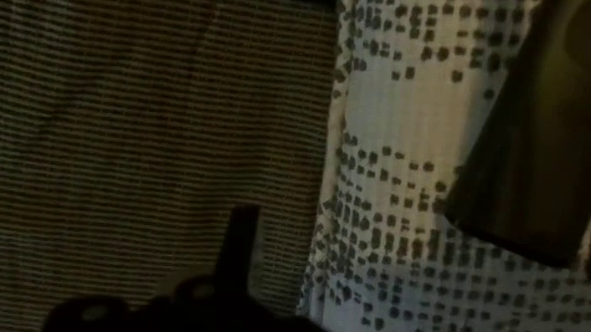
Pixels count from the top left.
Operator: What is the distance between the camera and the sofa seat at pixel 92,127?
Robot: The distance between the lens and the sofa seat at pixel 92,127 is 409 mm.
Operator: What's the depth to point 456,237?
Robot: From the lens, point 456,237 is about 261 mm away.
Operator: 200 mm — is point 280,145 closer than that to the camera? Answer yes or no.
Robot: no
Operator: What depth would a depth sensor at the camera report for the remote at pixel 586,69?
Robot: The remote at pixel 586,69 sits 212 mm from the camera.
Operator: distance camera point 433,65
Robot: The picture puts point 433,65 at a depth of 249 mm.
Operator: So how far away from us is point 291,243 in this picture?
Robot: Measured from the camera, point 291,243 is 461 mm away.
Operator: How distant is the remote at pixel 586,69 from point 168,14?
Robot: A string stretched from point 168,14 to the remote at pixel 586,69 would measure 267 mm.
